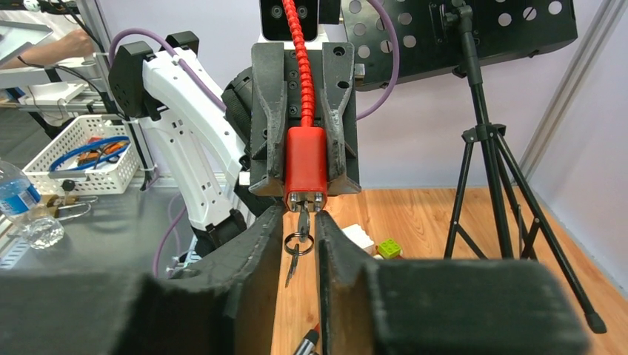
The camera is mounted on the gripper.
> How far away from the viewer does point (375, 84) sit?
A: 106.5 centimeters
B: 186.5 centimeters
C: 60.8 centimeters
C
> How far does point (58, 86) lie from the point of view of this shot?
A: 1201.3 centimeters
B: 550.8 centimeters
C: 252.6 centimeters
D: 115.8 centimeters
D
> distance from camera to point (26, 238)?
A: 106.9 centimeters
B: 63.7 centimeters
B
